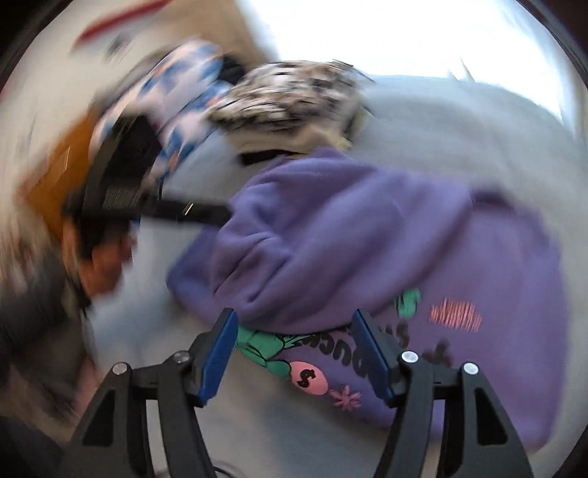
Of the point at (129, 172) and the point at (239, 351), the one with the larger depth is the point at (239, 351).
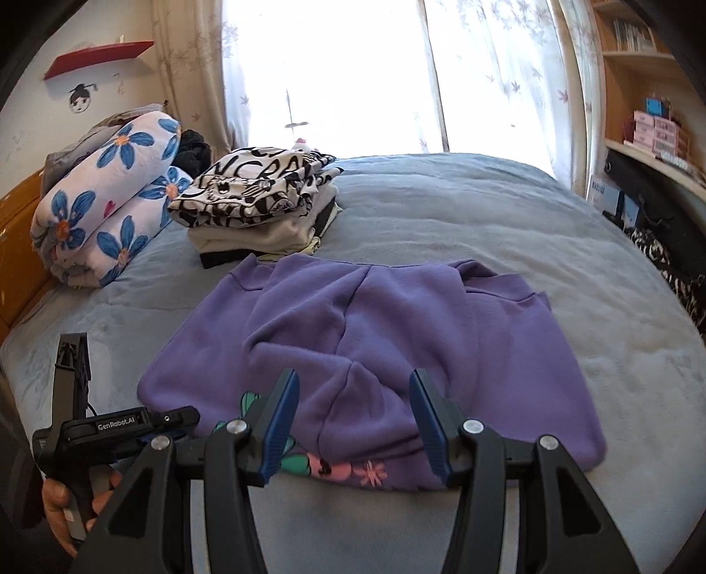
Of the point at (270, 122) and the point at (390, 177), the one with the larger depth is the point at (270, 122).
